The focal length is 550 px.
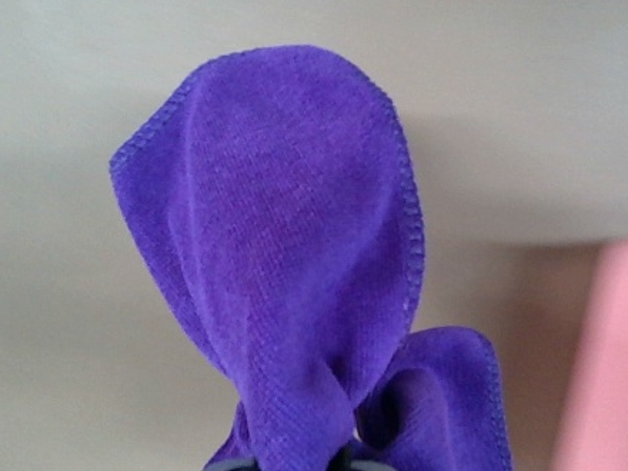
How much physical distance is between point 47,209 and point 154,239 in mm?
207

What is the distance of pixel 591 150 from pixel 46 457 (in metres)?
0.397

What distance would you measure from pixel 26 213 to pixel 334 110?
25.3 cm

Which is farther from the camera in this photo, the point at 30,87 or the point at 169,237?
the point at 30,87

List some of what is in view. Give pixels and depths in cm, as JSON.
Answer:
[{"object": "table", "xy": [60, 309], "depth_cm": 35.0}]

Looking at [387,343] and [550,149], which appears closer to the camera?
[387,343]

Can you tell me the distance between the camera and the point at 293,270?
0.149 meters

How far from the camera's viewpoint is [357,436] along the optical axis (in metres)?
0.170

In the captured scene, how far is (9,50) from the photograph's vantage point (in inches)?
12.55

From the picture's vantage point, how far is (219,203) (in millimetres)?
152

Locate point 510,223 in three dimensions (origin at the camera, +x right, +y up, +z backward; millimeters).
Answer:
(117, 7, -321)

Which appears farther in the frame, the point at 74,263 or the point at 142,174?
the point at 74,263

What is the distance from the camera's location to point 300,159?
154 mm

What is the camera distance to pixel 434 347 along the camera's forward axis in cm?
17.8

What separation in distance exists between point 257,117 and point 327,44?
0.553 ft

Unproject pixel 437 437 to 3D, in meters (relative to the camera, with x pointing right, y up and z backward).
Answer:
(0.036, -0.059, -0.160)

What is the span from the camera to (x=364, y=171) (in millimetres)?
157

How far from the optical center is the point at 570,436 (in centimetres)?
34.6
